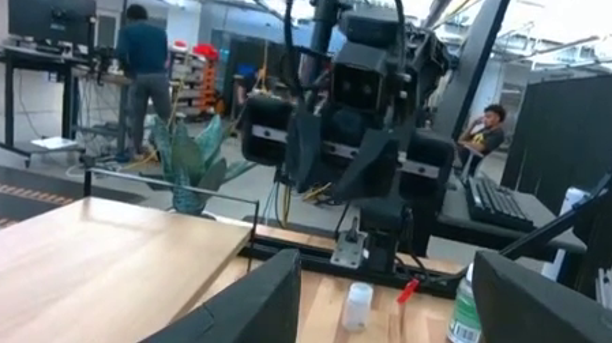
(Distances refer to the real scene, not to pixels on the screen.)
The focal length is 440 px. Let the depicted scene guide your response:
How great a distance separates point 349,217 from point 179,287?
1.101ft

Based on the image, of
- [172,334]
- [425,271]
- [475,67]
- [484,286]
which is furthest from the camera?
[475,67]

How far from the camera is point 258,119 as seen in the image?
1.262 ft

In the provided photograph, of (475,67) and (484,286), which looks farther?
(475,67)

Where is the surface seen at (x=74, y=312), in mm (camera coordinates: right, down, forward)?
(-243, 149, 481)

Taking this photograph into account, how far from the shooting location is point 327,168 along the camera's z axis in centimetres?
35.3

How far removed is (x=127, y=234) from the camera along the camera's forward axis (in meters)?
0.663

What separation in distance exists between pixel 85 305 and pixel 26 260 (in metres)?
0.129

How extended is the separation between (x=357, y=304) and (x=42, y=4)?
13.011 ft

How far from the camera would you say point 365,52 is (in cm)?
35.4

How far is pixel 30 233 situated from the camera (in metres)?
0.630

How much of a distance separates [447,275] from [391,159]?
1.542 ft

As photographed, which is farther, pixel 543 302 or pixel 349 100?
pixel 349 100

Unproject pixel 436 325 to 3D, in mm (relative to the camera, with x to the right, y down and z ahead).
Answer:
(182, 215, 589)

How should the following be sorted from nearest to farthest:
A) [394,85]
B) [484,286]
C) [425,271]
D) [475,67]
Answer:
[484,286], [394,85], [425,271], [475,67]

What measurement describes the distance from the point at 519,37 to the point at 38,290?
14.779 ft

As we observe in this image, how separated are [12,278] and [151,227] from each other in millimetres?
202

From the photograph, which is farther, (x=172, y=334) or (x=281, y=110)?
(x=281, y=110)

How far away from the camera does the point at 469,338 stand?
1.875 feet

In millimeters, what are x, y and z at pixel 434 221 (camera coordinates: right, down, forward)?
(311, 120, 1041)

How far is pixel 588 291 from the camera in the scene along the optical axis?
689mm

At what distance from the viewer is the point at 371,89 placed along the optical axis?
0.349 metres

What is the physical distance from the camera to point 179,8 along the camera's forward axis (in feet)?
15.805
